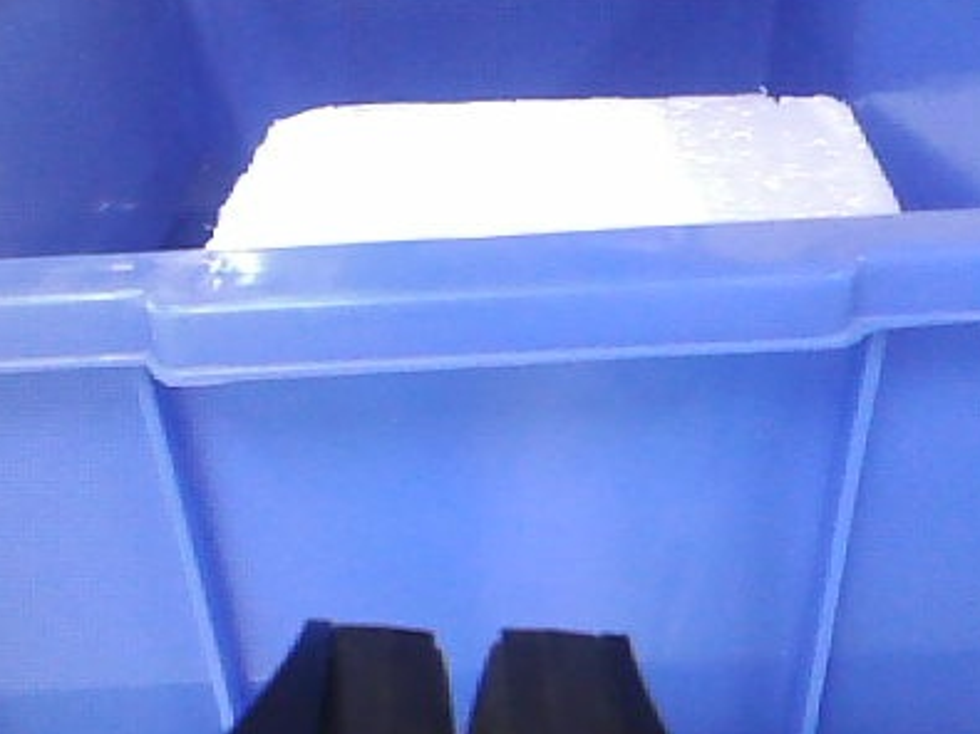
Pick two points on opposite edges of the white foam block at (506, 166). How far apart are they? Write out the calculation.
Physical size ~ 25.2 cm
Edge pixels: (235, 182), (869, 146)
Size in pixels = sqrt((869 - 235)**2 + (182 - 146)**2) = 635 px
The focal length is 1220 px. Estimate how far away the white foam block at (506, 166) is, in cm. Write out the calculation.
Depth = focal length * physical size / size in pixels = 1220 * 25.2 / 635 = 48.4 cm
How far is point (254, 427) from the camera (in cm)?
24.2
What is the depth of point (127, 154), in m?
0.53
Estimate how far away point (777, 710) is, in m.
0.30
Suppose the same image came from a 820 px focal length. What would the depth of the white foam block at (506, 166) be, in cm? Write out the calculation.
Depth = focal length * physical size / size in pixels = 820 * 25.2 / 635 = 32.5 cm
